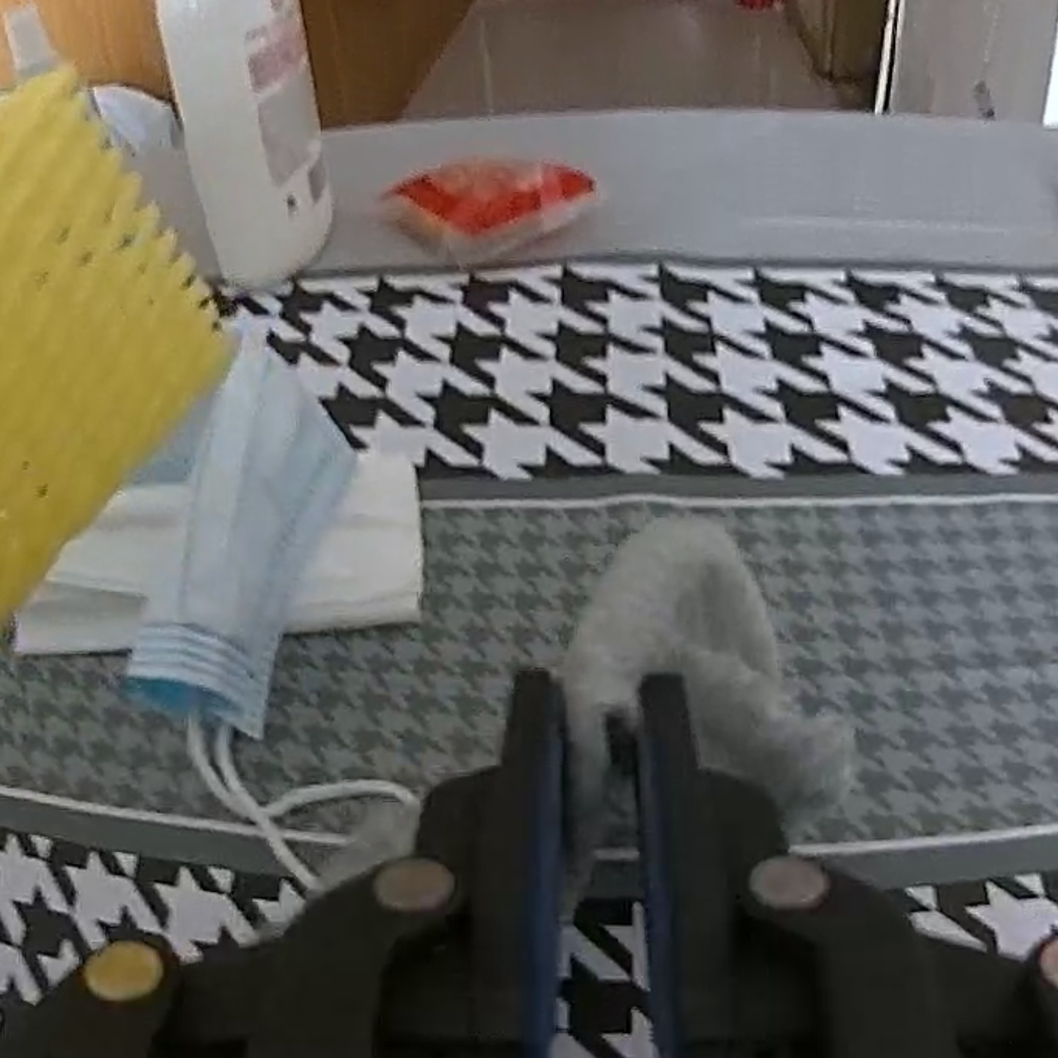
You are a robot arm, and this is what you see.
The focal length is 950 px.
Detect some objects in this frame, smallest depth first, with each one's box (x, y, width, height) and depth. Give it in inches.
- gray cloth: [561, 516, 293, 361]; 5.3 in
- blue face mask: [129, 342, 224, 395]; 8.4 in
- red snack packet: [383, 158, 215, 105]; 14.0 in

